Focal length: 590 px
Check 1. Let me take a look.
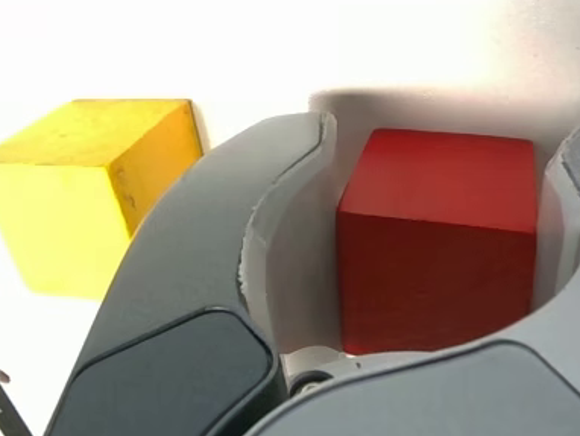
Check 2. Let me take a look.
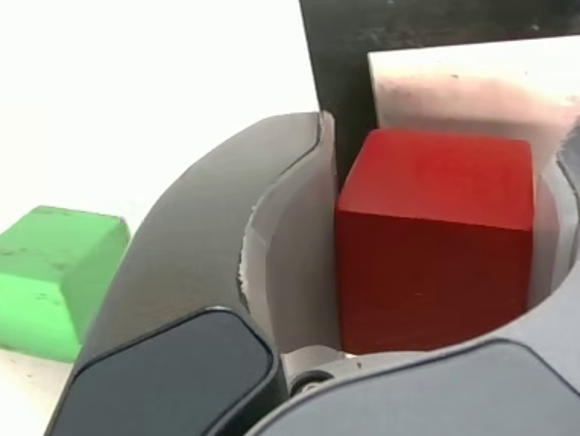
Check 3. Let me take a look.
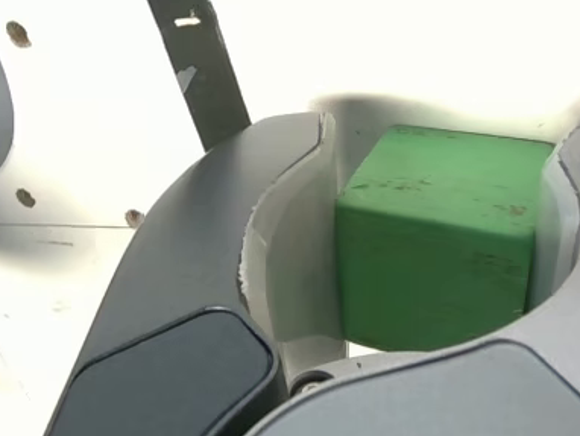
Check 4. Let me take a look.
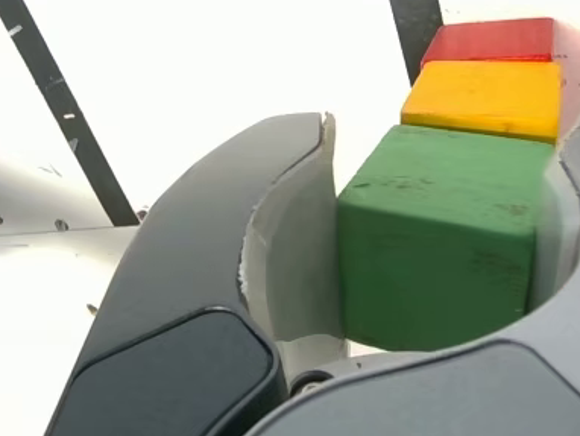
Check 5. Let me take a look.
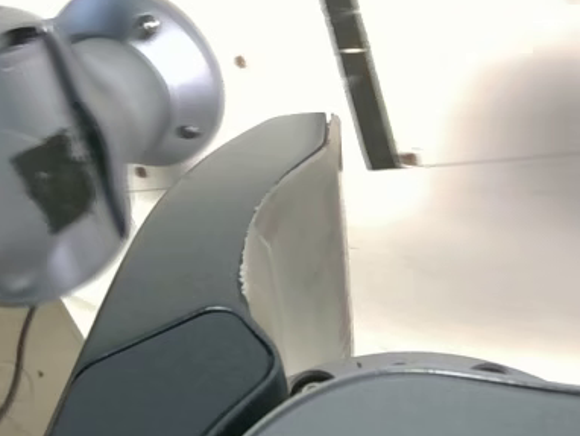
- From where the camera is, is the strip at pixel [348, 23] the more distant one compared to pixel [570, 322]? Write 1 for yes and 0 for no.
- 0
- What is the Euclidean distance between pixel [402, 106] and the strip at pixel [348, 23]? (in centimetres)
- 5.0 cm
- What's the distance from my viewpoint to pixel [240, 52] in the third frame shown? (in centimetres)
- 15.6 cm
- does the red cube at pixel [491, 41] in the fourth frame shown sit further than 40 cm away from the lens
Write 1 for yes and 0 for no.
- 0
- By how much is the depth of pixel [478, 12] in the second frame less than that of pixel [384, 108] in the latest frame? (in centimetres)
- 15.4 cm
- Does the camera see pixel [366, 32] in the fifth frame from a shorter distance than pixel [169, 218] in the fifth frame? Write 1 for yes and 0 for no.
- 0
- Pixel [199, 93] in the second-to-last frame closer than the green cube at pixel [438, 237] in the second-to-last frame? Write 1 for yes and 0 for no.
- 0
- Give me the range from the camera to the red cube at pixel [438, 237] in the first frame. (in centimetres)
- 11.2 cm
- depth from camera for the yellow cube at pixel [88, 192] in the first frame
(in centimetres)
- 13.9 cm
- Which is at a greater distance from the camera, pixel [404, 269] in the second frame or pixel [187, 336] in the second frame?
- pixel [404, 269] in the second frame
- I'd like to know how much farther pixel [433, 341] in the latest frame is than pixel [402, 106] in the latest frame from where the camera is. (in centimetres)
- 8.6 cm
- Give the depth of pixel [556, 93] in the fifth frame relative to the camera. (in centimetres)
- 26.5 cm
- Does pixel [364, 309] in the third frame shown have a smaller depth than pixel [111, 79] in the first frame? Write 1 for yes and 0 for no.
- 1
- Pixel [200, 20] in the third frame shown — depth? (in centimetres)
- 15.5 cm
